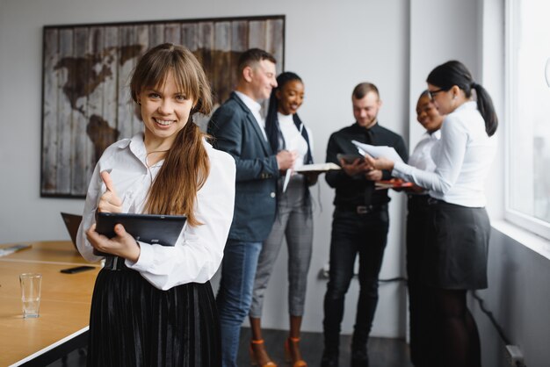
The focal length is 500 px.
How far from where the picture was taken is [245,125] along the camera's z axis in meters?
2.48

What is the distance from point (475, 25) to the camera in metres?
3.19

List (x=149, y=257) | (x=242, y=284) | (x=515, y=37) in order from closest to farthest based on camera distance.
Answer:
(x=149, y=257) < (x=242, y=284) < (x=515, y=37)

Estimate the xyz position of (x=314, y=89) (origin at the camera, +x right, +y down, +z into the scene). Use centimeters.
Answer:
(28, -65, 344)

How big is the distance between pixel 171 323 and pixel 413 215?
1.70 m

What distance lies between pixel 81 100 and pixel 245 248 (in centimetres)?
213

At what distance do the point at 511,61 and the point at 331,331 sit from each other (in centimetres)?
186

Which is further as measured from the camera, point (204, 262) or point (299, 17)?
point (299, 17)

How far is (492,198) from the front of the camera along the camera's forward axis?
304 cm

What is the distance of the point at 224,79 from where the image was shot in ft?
11.6

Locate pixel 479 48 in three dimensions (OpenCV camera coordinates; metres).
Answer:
(1.29, -0.85, 3.12)

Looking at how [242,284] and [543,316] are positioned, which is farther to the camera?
[242,284]

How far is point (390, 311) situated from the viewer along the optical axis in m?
3.42

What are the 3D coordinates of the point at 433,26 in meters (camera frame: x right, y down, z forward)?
(1.03, -1.02, 3.23)

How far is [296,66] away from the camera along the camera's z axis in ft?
11.4

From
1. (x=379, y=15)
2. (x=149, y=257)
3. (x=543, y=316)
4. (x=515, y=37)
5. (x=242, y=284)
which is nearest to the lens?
(x=149, y=257)

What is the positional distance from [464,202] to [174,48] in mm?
1460

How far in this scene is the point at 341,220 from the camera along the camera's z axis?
2.83 meters

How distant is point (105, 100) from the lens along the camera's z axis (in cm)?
371

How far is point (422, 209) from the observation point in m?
2.42

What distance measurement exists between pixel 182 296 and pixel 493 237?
2041 millimetres

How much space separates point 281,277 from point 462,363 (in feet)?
5.05

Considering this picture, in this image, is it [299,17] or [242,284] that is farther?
[299,17]
